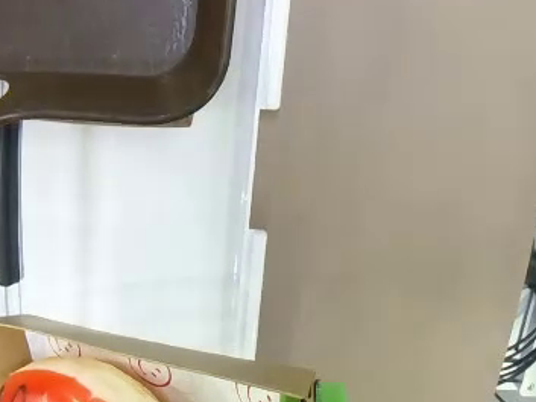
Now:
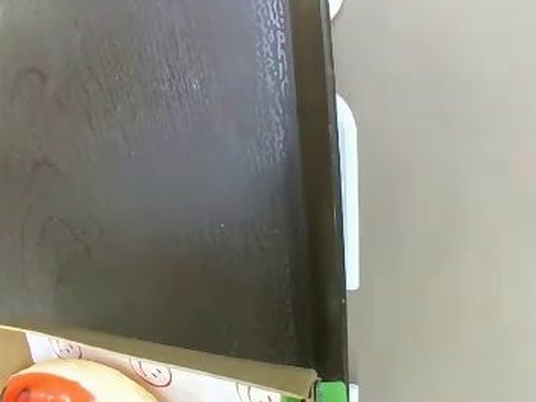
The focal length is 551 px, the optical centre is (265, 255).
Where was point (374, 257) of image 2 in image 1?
[297, 85]
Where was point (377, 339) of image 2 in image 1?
[292, 184]
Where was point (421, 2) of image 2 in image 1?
out of view
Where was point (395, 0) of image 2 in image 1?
out of view
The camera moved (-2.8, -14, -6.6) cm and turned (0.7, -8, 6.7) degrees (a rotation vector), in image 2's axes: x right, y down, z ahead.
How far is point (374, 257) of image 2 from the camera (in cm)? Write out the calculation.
In image 1: (297, 85)
Lens distortion: too large to triangulate
Estimated depth ≈ 49.5 cm
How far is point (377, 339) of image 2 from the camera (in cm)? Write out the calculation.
In image 1: (292, 184)
Lens distortion: small
Without the rotation = (292, 184) rotated by (-0.7, 8, -6.7) degrees = (362, 183)
Shift in y = 183 − 339 = -156 px
Pixels from centre = 183 − 255 = -72 px
Depth = (focal length × move down − pixels from centre × move ahead) ÷ shift = (551 × (-14) − (-72) × (-6.6)) ÷ (-156) = (-7714 − 475.2) ÷ (-156) = -8189.2 ÷ (-156) = 52.5 cm
